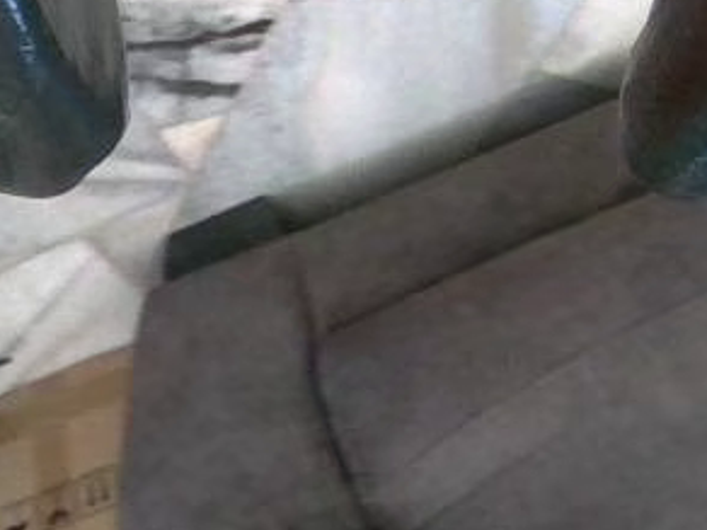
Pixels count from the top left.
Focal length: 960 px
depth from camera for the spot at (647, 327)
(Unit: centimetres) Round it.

about 77 centimetres

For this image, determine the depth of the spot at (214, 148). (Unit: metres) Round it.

about 0.97 metres

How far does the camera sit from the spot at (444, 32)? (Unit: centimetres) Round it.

about 93 centimetres

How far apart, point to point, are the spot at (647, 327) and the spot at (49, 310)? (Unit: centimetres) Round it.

about 68 centimetres

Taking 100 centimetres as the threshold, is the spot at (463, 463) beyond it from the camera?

no

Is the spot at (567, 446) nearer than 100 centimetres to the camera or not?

yes

